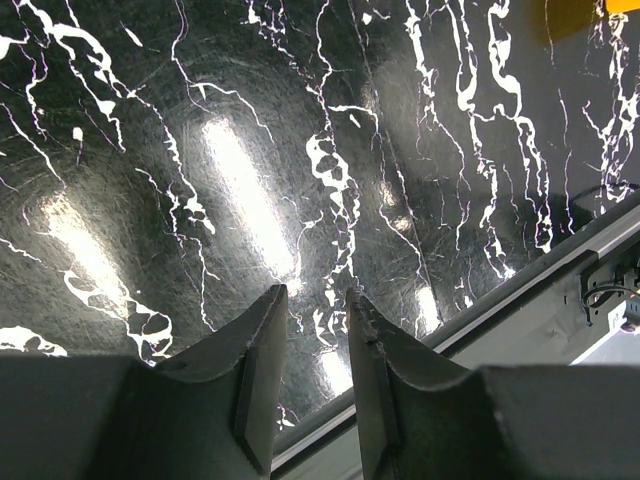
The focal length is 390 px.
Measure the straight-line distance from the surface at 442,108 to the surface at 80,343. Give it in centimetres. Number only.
29.5

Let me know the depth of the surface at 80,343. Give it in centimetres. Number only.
23.4

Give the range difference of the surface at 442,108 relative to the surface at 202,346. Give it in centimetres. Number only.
21.1

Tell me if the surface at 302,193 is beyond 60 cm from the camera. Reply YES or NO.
NO

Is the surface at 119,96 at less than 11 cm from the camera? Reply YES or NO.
NO

